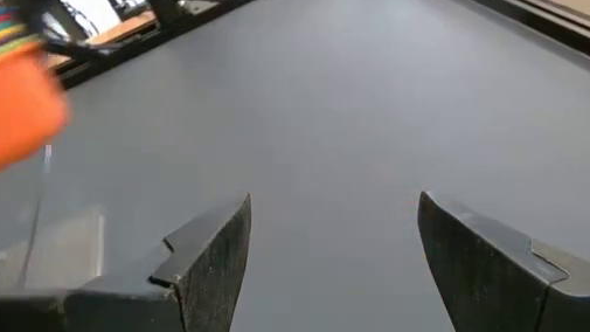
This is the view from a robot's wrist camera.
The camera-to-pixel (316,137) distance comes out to 37 cm.
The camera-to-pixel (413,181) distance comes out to 30 cm.
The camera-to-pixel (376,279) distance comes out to 26 cm.
